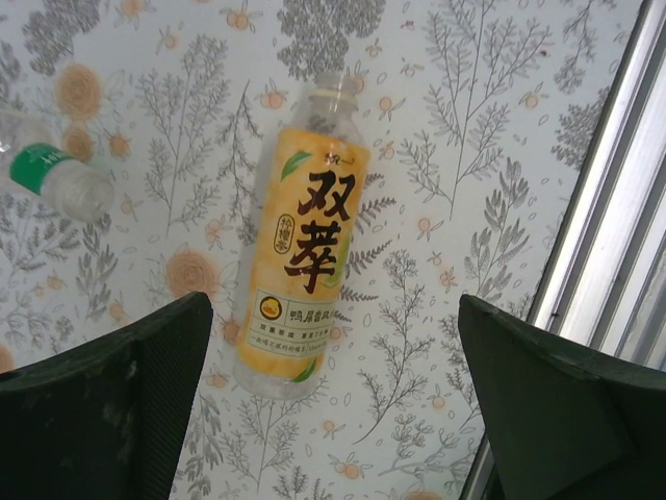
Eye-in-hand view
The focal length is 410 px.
What depth would a depth sensor at the camera report for the spot at (467, 105)? Answer: Estimated at 277 millimeters.
What's the straight distance from the spot at (621, 77) over to the spot at (249, 269)? Answer: roughly 287 millimeters
Need depth of the spot at (111, 84) from the camera. Answer: Roughly 318 millimeters from the viewpoint.
Please tell me whether the spot at (61, 314) or the spot at (586, 168) is farther from the camera. Answer: The spot at (61, 314) is more distant.
Looking at this photo, what's the depth of the spot at (396, 154)? Answer: Estimated at 289 millimeters.
Compute the depth of the spot at (621, 77) in camera coordinates. Answer: Depth: 260 millimeters.
Please report the distance between the lens and the spot at (249, 269). Answer: I'd estimate 321 millimeters.
